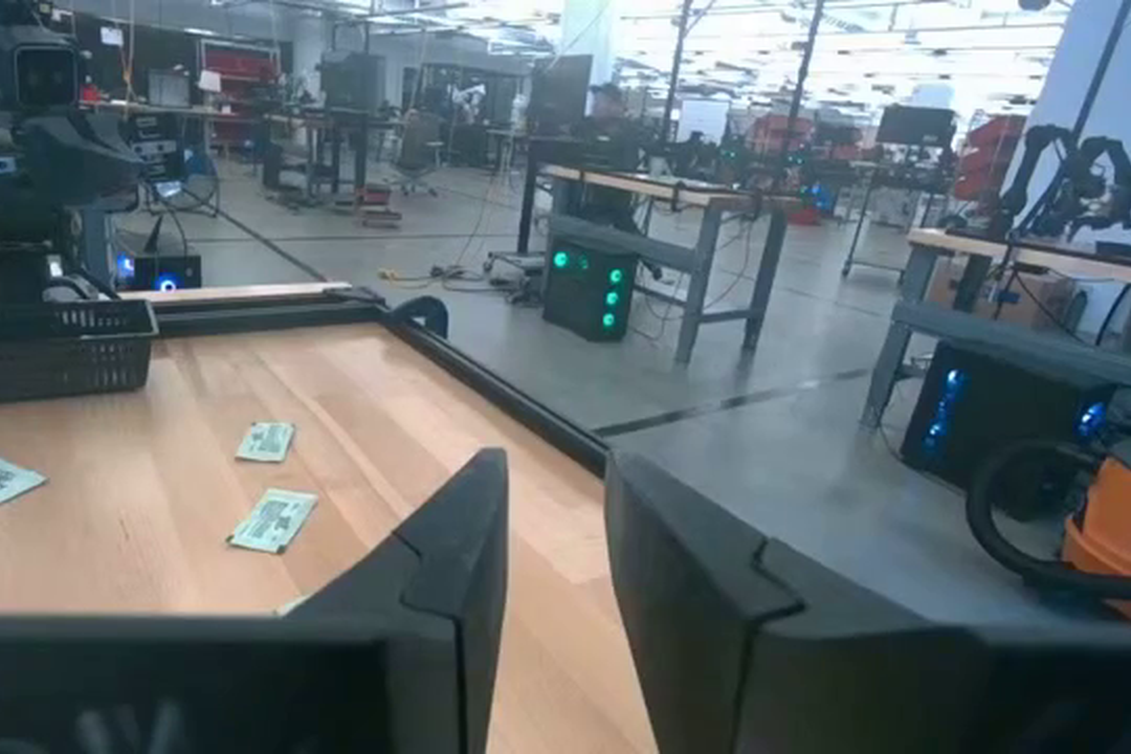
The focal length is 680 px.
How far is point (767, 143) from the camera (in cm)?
350.8
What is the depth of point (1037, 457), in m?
2.192
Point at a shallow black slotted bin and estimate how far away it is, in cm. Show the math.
Location: (28, 352)
Edges: (42, 305), (46, 397)
Size in the image = √((46 − 42)² + (397 − 305)²) = 92 px
True size ≈ 7.5 cm
Depth = focal length × true size ÷ size in the image = 680 × 7.5 ÷ 92 = 55.4 cm
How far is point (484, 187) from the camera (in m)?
5.038
